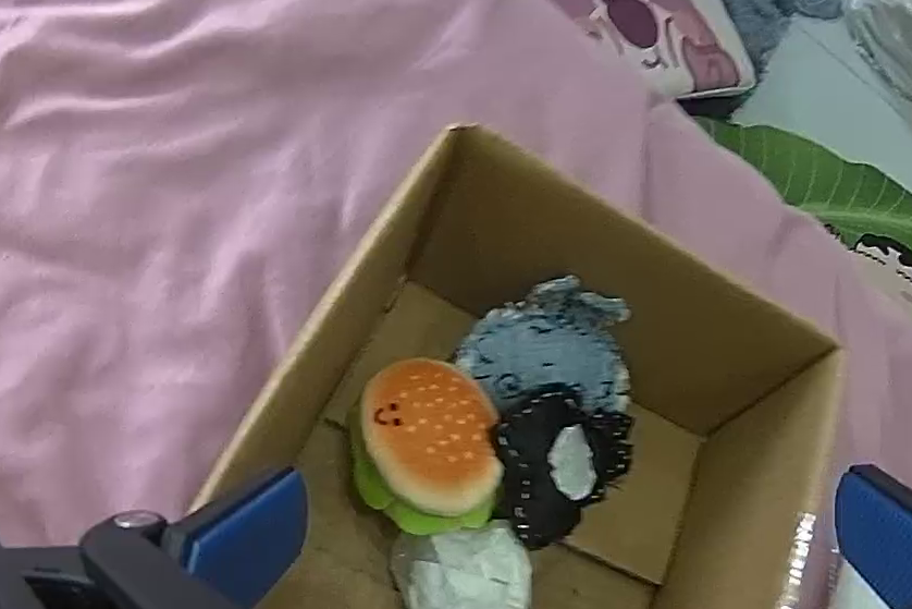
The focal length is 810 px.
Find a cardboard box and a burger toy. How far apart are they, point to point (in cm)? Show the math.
Cardboard box: pixel (669, 587), depth ≈ 26.6 cm
Burger toy: pixel (428, 469), depth ≈ 23.0 cm
Gap across the image ≈ 9.2 cm
Depth gap = 26.6 - 23.0 = 3.6 cm
Total distance = √(gap across the image² + depth gap²) = √(9.2² + 3.6²) = 9.9 cm
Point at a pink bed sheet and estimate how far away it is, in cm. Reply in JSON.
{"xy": [59, 272], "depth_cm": 25.4}
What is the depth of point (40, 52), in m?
0.281
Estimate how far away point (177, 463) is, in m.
0.239
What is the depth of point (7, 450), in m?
0.214
